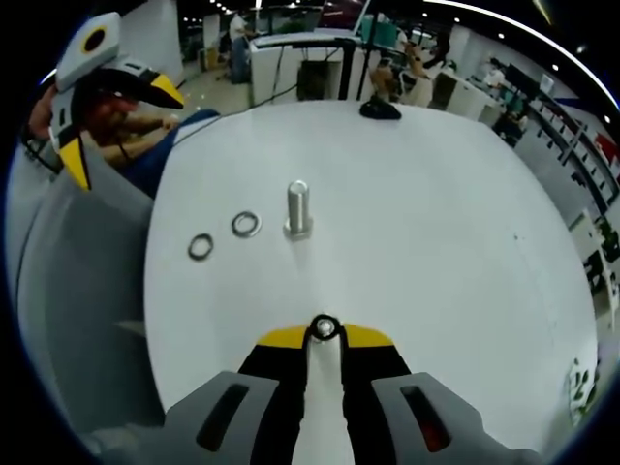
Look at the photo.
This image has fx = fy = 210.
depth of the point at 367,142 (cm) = 34
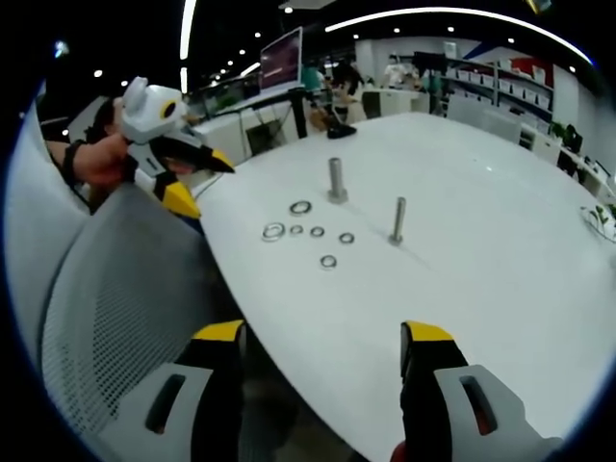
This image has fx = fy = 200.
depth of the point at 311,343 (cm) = 16
